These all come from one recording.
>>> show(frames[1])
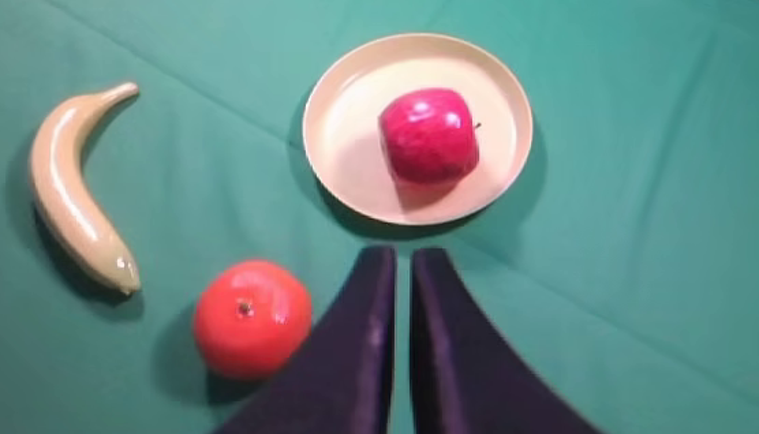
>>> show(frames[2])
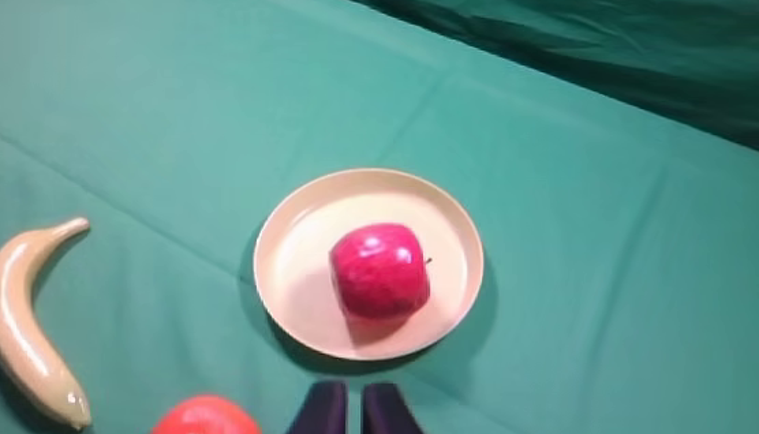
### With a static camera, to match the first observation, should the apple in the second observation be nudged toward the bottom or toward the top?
Toward the top

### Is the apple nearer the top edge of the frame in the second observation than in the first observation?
No

